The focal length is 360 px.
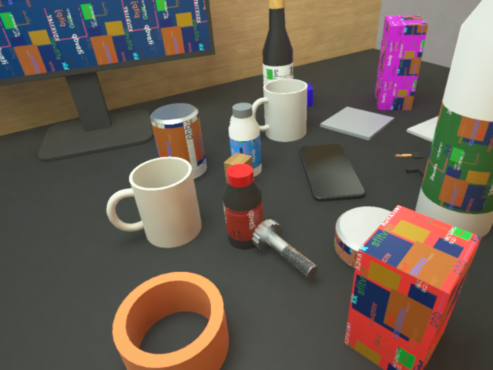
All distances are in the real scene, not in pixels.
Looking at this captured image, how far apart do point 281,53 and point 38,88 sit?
536 mm

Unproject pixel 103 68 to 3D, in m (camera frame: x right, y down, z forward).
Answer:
(-0.276, -0.226, 0.692)

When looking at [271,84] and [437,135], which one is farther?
[271,84]

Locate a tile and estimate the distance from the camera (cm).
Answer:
(357, 122), 70.9 cm

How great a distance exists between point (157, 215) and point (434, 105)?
64.8 cm

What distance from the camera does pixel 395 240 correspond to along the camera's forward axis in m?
0.272

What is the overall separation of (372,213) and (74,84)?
0.604 metres

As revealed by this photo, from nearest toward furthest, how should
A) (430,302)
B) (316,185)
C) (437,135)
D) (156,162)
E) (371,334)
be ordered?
1. (430,302)
2. (371,334)
3. (437,135)
4. (156,162)
5. (316,185)

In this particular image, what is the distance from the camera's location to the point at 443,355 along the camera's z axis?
1.051ft

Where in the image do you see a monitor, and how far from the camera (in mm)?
(93, 48), 669 mm

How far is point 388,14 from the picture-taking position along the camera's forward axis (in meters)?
2.932

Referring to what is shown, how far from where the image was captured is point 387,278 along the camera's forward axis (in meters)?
0.261

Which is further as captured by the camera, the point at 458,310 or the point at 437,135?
the point at 437,135

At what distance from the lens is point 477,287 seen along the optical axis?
1.241ft

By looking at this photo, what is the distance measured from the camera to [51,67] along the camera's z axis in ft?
2.183

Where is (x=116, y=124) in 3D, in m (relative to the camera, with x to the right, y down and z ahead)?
(-0.282, -0.131, 0.777)

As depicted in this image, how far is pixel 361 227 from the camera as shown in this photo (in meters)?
0.415

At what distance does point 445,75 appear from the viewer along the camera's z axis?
3.012 feet
